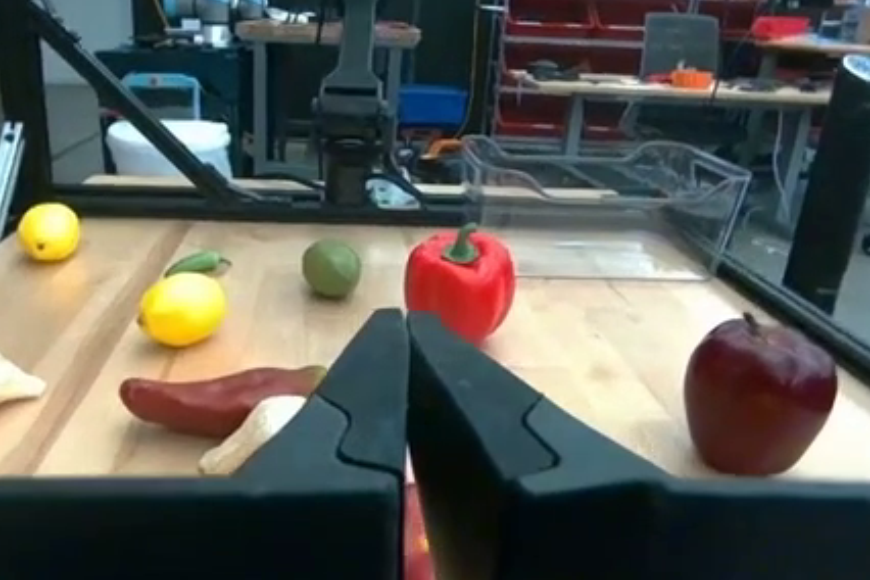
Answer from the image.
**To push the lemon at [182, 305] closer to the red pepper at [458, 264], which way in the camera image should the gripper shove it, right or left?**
right

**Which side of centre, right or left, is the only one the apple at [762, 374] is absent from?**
left

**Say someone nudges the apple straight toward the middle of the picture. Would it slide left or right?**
left

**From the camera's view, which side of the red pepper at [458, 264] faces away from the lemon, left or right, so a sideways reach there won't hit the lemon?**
right

